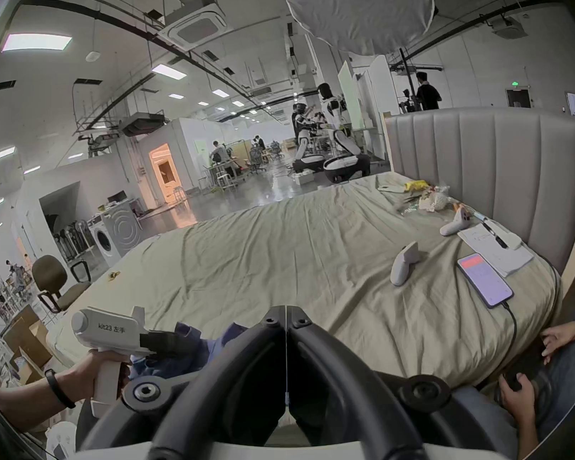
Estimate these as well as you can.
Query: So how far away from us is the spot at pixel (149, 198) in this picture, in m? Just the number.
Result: 6.85
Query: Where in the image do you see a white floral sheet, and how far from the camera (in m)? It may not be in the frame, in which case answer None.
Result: None
